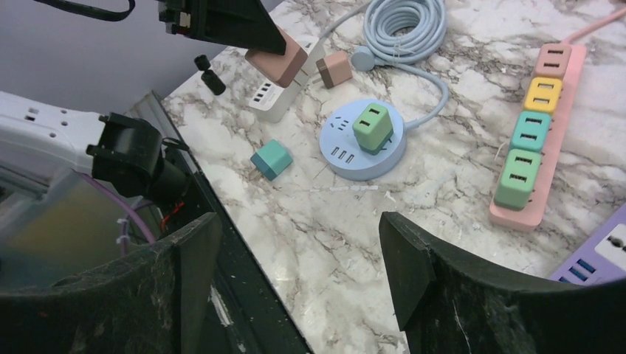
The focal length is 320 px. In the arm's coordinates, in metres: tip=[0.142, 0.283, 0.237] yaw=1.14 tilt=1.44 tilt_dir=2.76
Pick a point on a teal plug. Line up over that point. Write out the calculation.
Teal plug: at (270, 158)
Spot straight below the gripper: (381, 303)
Error right in the picture ≈ -0.124 m
Error up in the picture ≈ 0.193 m
Picture right, in the arm's axes = (cos(yaw), sin(yaw)) = (cos(1.14), sin(1.14)) = (0.418, 0.909)
Picture up, in the arm's axes = (-sin(yaw), cos(yaw)) = (-0.909, 0.418)
Move = error right × picture right + error up × picture up = -0.124 × (0.418, 0.909) + 0.193 × (-0.909, 0.418) = (-0.227, -0.032) m
New position = tip + move = (0.142, 0.283) + (-0.227, -0.032) = (-0.085, 0.251) m
Distance to move = √((-0.227)² + (-0.032)²) = 0.229 m
Lined up before the move (within 0.02 m)? 0.229 ≥ 0.02, so no
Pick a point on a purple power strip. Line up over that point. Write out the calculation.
Purple power strip: at (594, 265)
Spot straight below the gripper: (381, 303)
Error right in the picture ≈ 0.181 m
Error up in the picture ≈ 0.009 m
Picture right, in the arm's axes = (cos(yaw), sin(yaw)) = (cos(1.14), sin(1.14)) = (0.418, 0.909)
Picture up, in the arm's axes = (-sin(yaw), cos(yaw)) = (-0.909, 0.418)
Move = error right × picture right + error up × picture up = 0.181 × (0.418, 0.909) + 0.009 × (-0.909, 0.418) = (0.067, 0.168) m
New position = tip + move = (0.142, 0.283) + (0.067, 0.168) = (0.209, 0.451) m
Distance to move = √(0.067² + 0.168²) = 0.181 m
Lined up before the move (within 0.02 m)? 0.181 ≥ 0.02, so no
